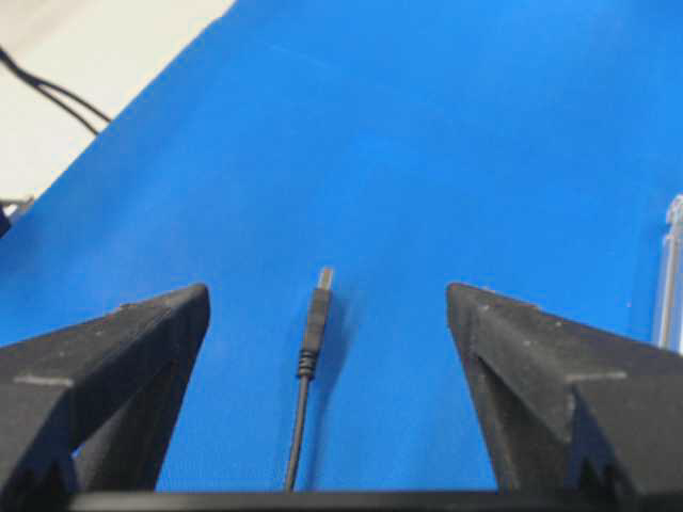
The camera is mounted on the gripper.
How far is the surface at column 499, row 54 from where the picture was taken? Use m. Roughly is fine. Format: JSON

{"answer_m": 0.40}

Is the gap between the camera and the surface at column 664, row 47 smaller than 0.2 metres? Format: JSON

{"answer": false}

